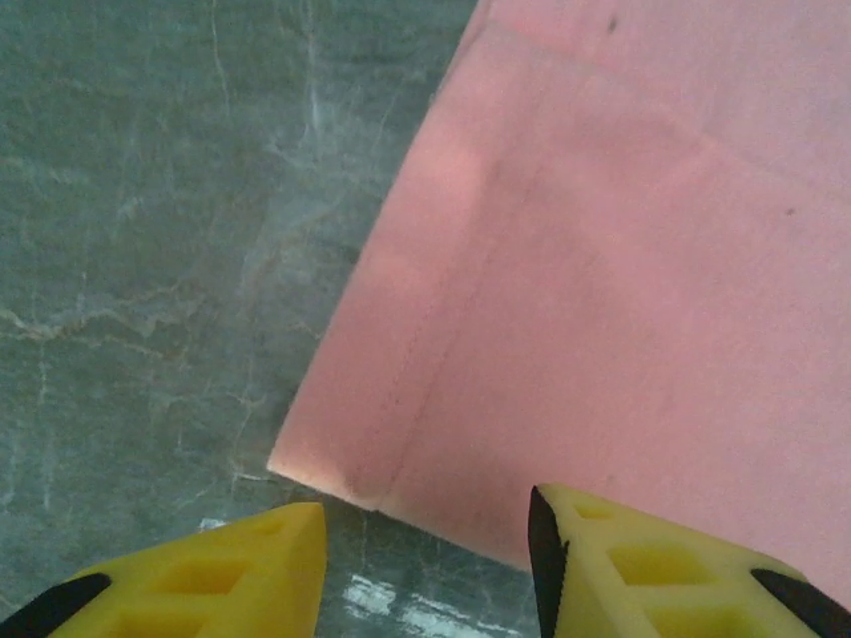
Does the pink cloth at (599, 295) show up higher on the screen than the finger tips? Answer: Yes.
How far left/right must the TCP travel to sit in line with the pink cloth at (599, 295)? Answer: Right: 3.5 centimetres.
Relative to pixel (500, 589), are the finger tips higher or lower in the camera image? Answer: Higher.
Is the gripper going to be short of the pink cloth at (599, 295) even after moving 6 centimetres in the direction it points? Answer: No.
